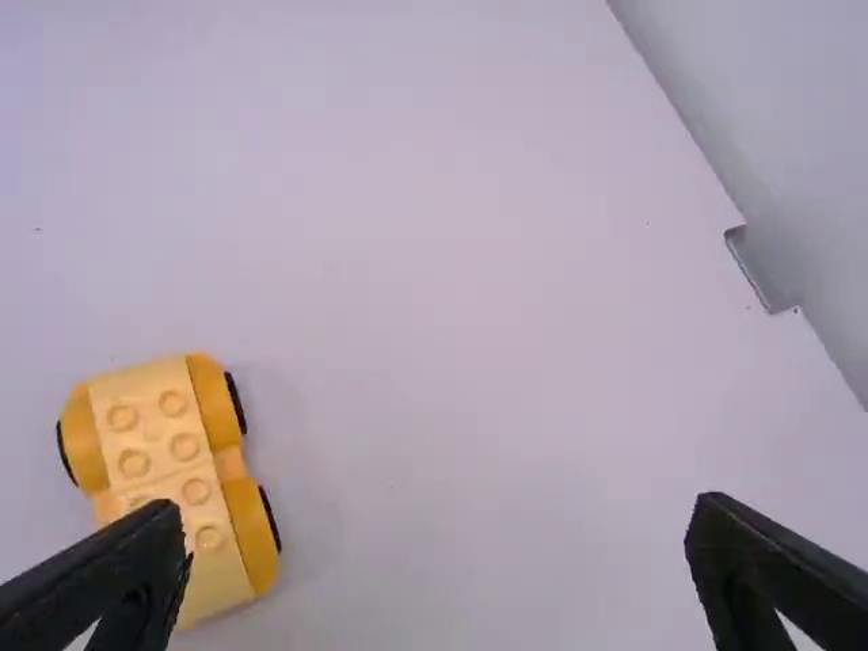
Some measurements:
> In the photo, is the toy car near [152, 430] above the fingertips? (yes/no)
Yes
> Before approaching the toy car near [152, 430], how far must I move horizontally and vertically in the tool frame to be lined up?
3.8 in to the left; 1.4 in down
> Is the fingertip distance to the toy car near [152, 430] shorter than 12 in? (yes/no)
Yes
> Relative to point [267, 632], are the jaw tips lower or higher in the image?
Higher
